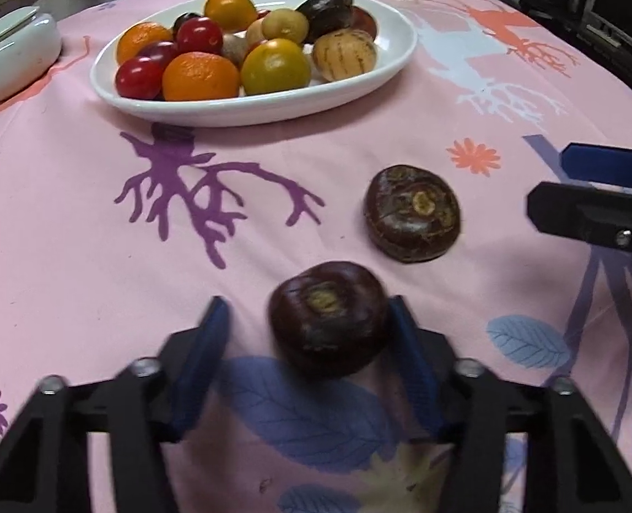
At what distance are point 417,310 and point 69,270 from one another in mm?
157

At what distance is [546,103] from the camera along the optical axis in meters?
0.210

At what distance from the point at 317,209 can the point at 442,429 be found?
109 millimetres

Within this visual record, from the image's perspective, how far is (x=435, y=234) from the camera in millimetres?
128

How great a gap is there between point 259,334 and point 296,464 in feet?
0.164

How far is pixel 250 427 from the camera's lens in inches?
4.10

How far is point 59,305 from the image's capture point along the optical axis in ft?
0.398

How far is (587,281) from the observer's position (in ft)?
0.434

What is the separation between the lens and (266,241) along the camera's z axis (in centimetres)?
14.3

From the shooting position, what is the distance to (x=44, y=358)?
0.352ft

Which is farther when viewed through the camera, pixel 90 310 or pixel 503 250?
pixel 503 250

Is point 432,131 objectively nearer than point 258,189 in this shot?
No

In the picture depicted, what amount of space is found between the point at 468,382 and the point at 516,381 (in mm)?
57

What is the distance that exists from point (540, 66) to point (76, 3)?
1.121 metres

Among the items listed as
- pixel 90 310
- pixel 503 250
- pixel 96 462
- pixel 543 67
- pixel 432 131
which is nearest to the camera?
pixel 96 462

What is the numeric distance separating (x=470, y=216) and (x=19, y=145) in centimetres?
31.7

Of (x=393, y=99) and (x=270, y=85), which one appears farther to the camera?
(x=393, y=99)

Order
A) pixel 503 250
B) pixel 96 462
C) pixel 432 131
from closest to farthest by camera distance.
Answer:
1. pixel 96 462
2. pixel 503 250
3. pixel 432 131

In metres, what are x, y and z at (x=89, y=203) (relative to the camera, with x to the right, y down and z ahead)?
(-0.122, -0.025, 0.151)

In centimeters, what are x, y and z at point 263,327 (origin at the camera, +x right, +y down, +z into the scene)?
(-1.9, 2.7, 12.4)

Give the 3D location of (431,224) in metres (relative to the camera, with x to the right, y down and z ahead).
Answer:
(0.046, -0.012, 0.128)

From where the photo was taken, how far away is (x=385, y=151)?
176 mm

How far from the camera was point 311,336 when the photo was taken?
10.5cm
